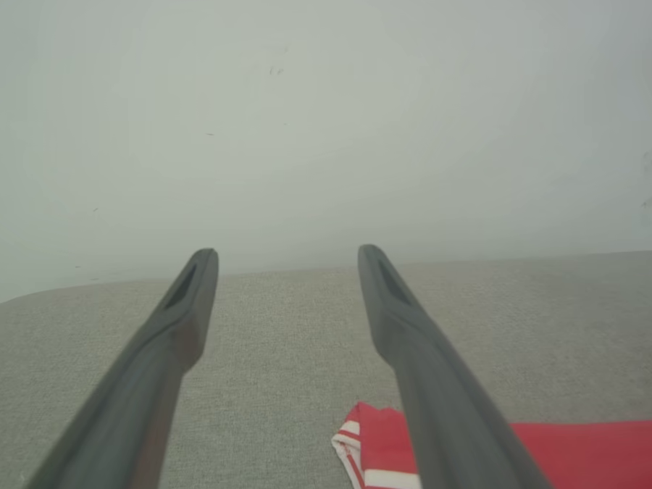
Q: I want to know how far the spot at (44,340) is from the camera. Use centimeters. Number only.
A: 35.7
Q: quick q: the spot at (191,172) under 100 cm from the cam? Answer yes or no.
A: Yes
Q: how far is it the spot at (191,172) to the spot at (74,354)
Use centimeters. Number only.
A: 33.2
